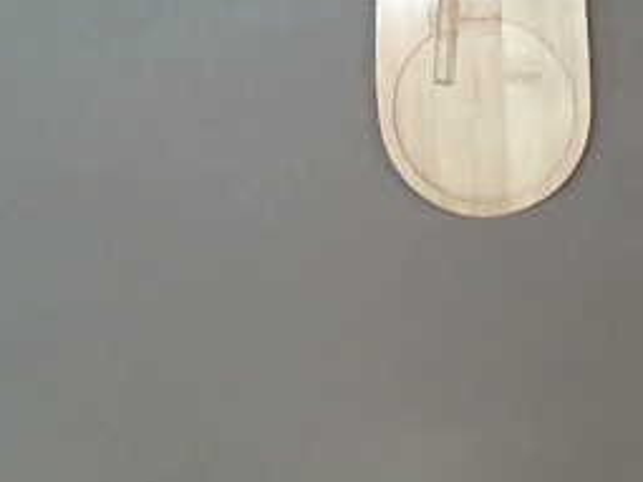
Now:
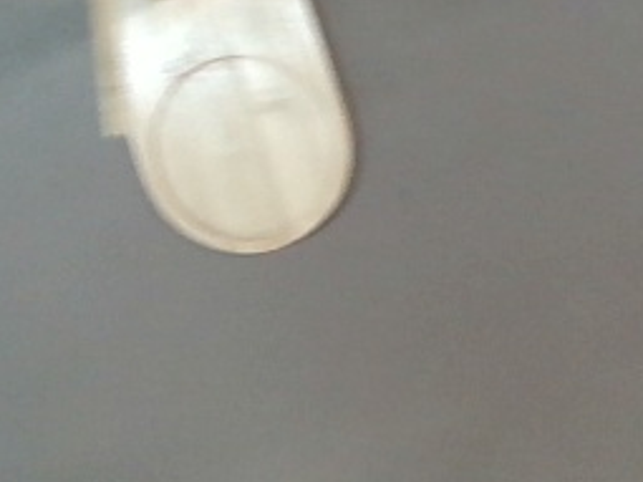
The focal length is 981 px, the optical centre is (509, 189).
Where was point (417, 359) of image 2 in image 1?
[591, 352]
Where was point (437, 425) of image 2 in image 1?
[592, 420]
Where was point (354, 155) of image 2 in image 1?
[586, 142]
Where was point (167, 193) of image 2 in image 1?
[395, 136]
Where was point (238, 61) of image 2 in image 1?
[501, 25]
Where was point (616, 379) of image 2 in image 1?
out of view
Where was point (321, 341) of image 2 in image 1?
[503, 314]
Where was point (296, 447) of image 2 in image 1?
[449, 410]
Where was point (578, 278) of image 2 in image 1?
out of view
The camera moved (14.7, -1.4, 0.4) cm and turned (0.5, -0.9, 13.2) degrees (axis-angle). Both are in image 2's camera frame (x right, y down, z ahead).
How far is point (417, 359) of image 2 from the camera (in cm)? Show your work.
Same point in image 1: (591, 352)
Lens distortion: small
Without the rotation = (591, 352) rotated by (-0.5, 0.9, -13.2) degrees = (643, 336)
Parallax in x = 643 - 417 = 226 px
Pixels from centre = 643 - 509 = 134 px
Depth = (focal length · move right - pixels from centre · move ahead) / parallax = (981 · 14.7 - 134 · 0.4) / 226 = (14420.7 - 53.6) / 226 = 14367.1 / 226 = 63.6 cm
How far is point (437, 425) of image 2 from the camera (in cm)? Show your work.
Same point in image 1: (592, 420)
Lens distortion: small
Without the rotation = (592, 420) rotated by (-0.5, 0.9, -13.2) degrees = (659, 402)
Parallax in x = 659 - 437 = 222 px
Pixels from centre = 659 - 509 = 150 px
Depth = (focal length · move right - pixels from centre · move ahead) / parallax = (981 · 14.7 - 150 · 0.4) / 222 = (14420.7 - 60) / 222 = 14360.7 / 222 = 64.7 cm
